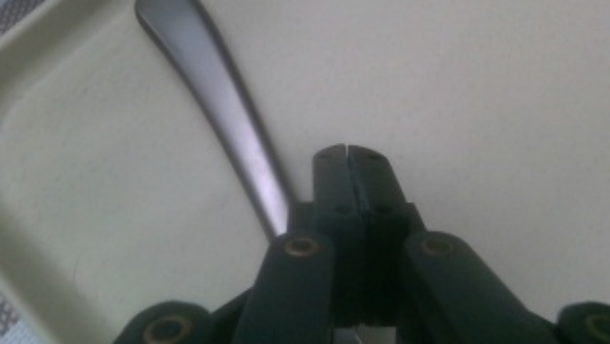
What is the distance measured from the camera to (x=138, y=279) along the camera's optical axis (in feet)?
0.363

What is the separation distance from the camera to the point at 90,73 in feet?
0.399

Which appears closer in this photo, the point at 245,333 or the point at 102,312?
the point at 245,333

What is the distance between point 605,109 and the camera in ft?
0.398

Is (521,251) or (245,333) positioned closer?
(245,333)

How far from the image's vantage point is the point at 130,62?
0.123m

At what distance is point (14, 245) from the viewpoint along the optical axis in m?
0.108

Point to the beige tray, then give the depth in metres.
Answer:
[570, 69], 0.124 metres

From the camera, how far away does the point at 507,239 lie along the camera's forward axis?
0.374 feet

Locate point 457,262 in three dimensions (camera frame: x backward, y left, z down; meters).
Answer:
(-0.067, -0.025, 0.015)

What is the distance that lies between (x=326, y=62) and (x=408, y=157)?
0.122ft

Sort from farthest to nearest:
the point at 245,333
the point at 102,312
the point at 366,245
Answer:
1. the point at 102,312
2. the point at 366,245
3. the point at 245,333

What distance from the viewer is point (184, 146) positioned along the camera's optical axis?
0.118 metres

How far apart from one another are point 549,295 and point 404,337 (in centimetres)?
5.9

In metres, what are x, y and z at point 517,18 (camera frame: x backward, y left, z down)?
(-0.127, -0.066, -0.048)

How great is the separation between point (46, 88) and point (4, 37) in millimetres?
17

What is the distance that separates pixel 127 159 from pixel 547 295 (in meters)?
0.121

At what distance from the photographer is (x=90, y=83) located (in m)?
0.121
